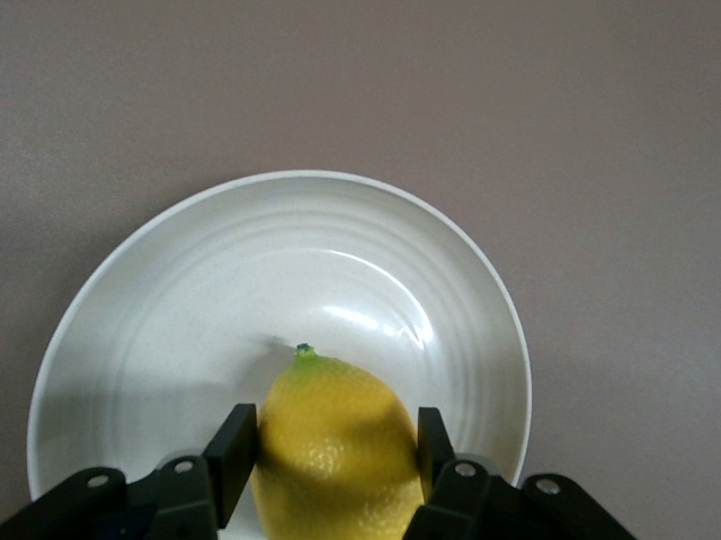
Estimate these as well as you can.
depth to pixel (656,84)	26.2 cm
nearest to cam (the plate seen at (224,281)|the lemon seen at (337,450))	the lemon
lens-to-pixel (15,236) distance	16.0 cm
